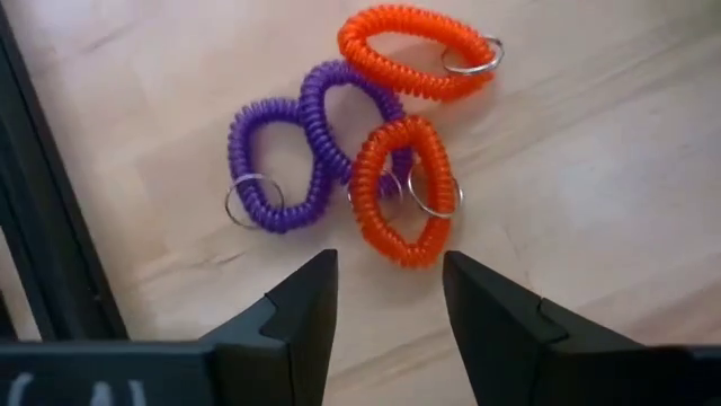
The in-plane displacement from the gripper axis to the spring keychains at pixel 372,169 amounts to 1 cm to the left and 2 cm up.
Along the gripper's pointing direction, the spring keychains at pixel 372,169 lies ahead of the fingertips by 4 cm.
